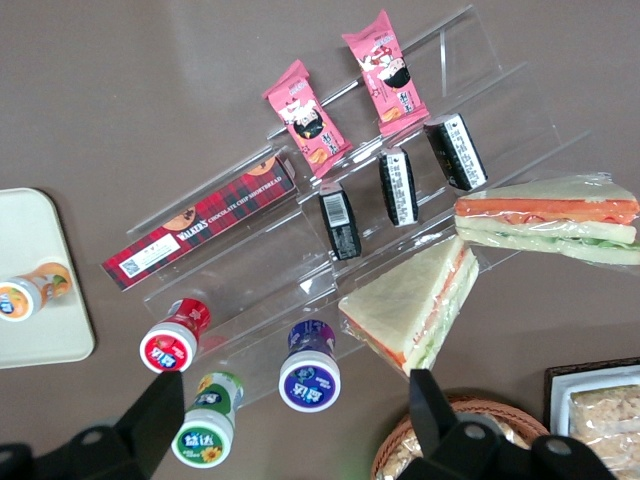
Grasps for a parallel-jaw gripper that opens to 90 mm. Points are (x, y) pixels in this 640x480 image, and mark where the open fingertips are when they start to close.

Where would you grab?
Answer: [[187, 198], [218, 242]]

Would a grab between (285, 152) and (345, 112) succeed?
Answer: No

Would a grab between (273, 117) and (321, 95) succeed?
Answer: Yes

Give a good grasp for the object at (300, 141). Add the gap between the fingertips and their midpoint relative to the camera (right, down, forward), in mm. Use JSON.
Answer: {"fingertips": [[273, 123], [325, 95]], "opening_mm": 71, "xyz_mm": [-30, -157, 461]}

